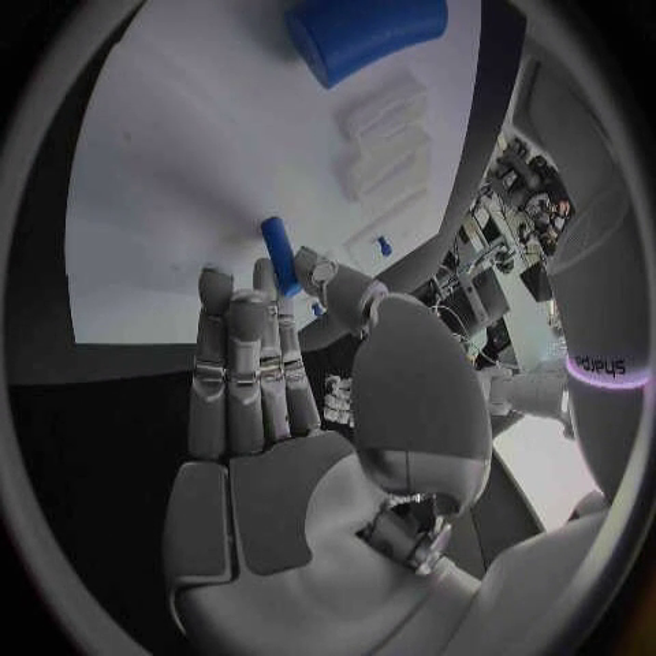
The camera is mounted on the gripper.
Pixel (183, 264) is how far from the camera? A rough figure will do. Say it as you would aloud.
One hundred eleven millimetres
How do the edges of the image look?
Dark, with a circular vignette
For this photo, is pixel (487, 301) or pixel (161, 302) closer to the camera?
Pixel (161, 302)
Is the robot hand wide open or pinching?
It is pinching, with the thumb closed towards the fingers around a small blue cylinder.
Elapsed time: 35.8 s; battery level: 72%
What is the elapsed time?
The elapsed time is 35.8 s.
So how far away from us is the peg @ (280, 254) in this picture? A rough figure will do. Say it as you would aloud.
One hundred eleven millimetres
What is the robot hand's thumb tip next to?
A small blue cylinder
